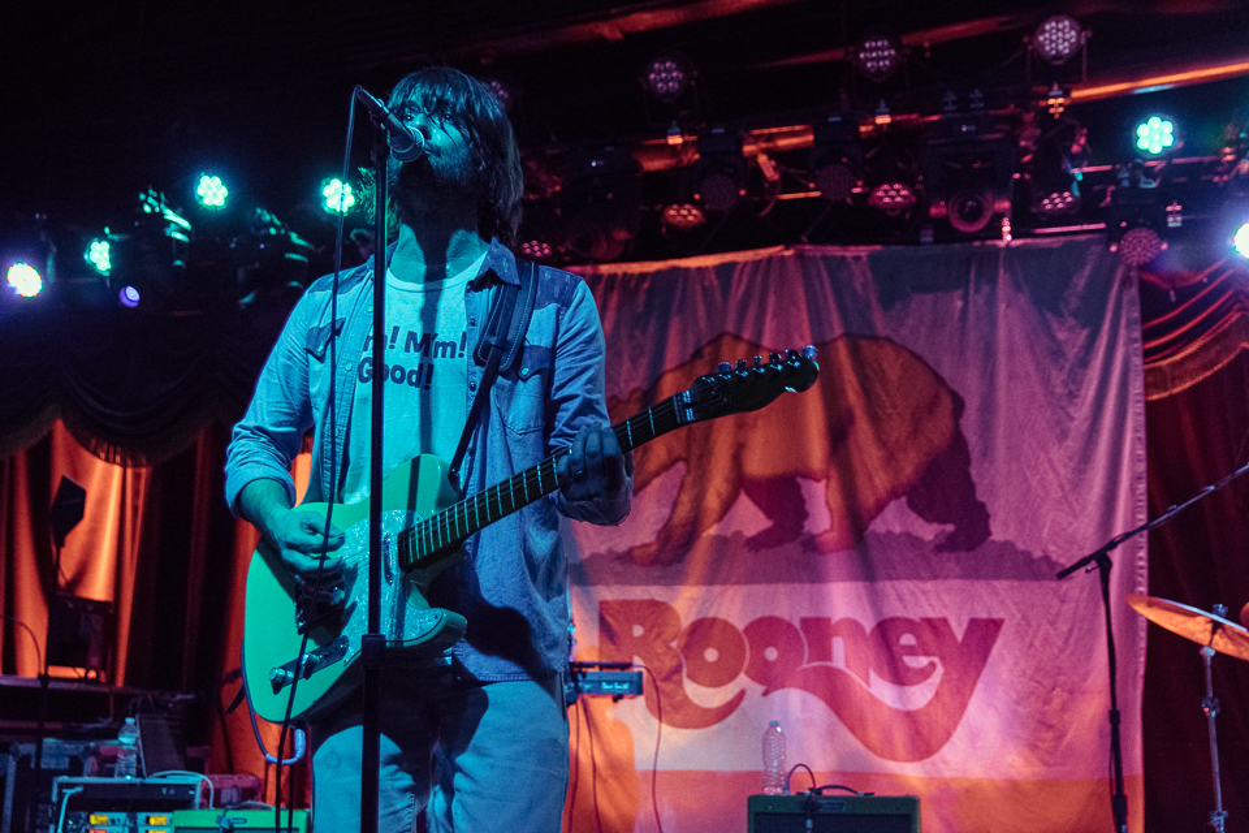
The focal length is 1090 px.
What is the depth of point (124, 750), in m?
5.895
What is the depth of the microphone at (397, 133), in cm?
202.3
